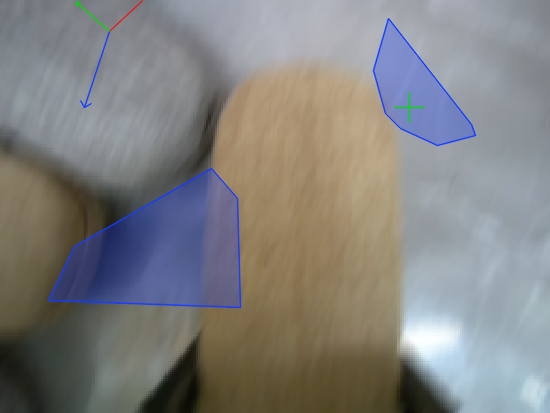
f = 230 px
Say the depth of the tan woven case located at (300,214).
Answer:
6.2 centimetres
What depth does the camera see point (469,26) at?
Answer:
10.2 centimetres
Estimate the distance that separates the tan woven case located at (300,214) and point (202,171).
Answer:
6.1 centimetres
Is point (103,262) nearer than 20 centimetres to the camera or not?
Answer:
Yes
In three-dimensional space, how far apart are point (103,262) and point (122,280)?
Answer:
1.1 centimetres
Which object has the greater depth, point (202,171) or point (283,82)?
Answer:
Point (202,171)
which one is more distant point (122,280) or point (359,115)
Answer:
Point (122,280)
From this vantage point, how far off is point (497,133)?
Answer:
9.7 centimetres
